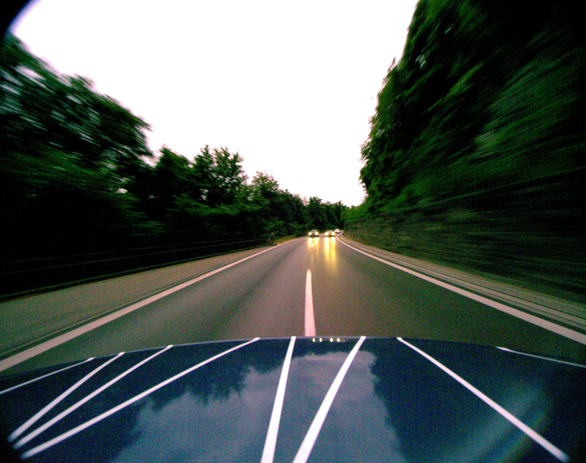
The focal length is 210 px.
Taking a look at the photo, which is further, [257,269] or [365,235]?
[365,235]

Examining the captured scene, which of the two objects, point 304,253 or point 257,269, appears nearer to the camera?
point 257,269

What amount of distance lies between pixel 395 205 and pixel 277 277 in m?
16.9

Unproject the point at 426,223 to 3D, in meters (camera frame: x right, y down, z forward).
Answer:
(5.66, -0.45, 8.81)

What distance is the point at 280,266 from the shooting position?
980 cm

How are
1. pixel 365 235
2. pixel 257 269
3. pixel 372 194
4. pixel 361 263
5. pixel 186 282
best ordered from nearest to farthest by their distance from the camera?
pixel 186 282, pixel 257 269, pixel 361 263, pixel 365 235, pixel 372 194

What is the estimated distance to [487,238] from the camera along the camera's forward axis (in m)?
5.72

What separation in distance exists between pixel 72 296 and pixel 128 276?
359 centimetres

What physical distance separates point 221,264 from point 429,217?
10275mm

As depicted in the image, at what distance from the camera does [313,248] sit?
19227 mm

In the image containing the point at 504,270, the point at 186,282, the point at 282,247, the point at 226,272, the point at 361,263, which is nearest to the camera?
the point at 504,270

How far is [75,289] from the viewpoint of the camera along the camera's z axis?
8.43 metres

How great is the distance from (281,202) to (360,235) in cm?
3955

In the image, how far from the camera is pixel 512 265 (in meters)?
5.07

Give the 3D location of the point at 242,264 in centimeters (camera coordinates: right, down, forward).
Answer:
(-268, 158, 1058)

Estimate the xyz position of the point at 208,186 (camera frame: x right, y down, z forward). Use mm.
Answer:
(-14077, -7788, 33730)

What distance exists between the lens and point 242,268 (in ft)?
31.4

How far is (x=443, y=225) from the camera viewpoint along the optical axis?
7.62 m

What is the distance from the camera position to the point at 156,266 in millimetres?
12591

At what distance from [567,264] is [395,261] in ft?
21.3

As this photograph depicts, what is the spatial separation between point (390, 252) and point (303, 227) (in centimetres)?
6131

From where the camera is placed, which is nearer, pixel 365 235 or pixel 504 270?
pixel 504 270

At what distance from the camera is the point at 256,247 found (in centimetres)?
2296
